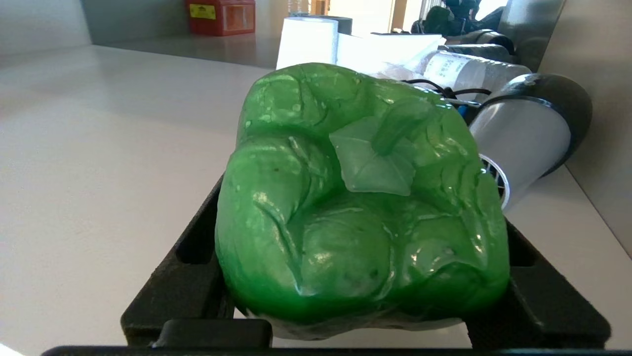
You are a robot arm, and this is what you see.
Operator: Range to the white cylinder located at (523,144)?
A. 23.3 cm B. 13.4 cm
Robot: A. 23.3 cm
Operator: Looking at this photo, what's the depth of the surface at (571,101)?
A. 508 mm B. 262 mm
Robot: B. 262 mm
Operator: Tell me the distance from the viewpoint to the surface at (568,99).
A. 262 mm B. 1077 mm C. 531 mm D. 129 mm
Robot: A. 262 mm
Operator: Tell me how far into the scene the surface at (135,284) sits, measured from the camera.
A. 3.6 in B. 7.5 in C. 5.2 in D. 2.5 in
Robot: B. 7.5 in
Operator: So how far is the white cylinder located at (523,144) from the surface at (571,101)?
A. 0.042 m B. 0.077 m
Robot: B. 0.077 m
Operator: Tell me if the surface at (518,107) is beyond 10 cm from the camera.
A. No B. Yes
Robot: B. Yes
